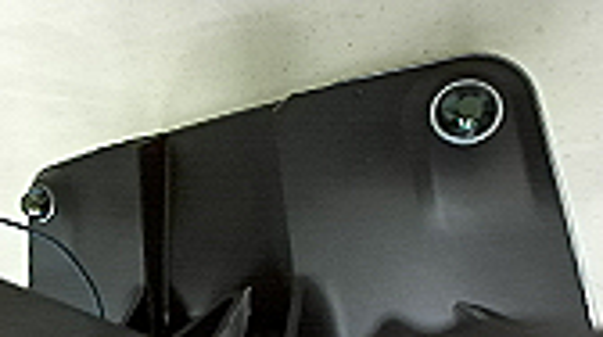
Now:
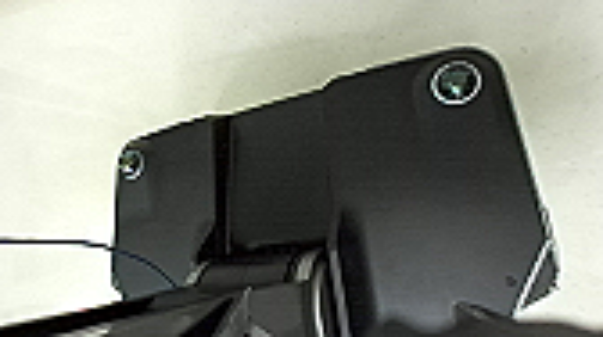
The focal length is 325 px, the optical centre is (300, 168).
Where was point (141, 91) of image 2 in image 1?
[77, 84]
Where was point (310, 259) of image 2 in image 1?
out of view
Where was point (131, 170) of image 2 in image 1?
[39, 212]
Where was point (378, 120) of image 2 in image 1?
[353, 158]
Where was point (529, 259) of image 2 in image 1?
out of view
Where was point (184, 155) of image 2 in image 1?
[105, 192]
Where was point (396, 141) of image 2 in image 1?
[379, 190]
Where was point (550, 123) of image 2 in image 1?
[570, 128]
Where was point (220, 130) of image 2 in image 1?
[147, 159]
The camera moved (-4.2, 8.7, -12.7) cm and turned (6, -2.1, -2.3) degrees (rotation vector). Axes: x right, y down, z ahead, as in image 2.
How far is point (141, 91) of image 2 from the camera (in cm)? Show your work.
Same point in image 1: (77, 84)
Lens distortion: small
Corrected for the turn = (77, 84) rotated by (-6, 2.1, 2.3) degrees = (101, 113)
Disparity in x = 101 − 141 = -40 px
Pixels from centre = 101 − 300 = -199 px
Depth = (focal length × move right − pixels from centre × move ahead) / disparity = (325 × (-4.2) − (-199) × (-12.7)) / (-40) = (-1365 − 2527.3) / (-40) = -3892.3 / (-40) = 97.3 cm
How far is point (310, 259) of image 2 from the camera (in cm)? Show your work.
Same point in image 1: out of view, so can't triangulate
Depth by eye ≈ 36.2 cm
